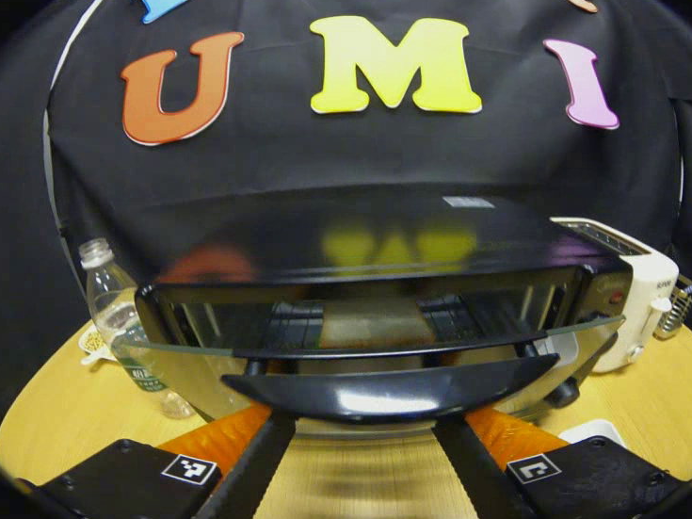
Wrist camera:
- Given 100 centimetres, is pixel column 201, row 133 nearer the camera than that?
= yes
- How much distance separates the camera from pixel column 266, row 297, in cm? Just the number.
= 14.2
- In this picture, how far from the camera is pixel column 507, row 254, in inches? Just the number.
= 6.0
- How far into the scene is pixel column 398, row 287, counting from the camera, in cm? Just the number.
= 13.8
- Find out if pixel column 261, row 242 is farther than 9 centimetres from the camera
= yes
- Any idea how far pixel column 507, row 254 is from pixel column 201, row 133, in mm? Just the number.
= 589
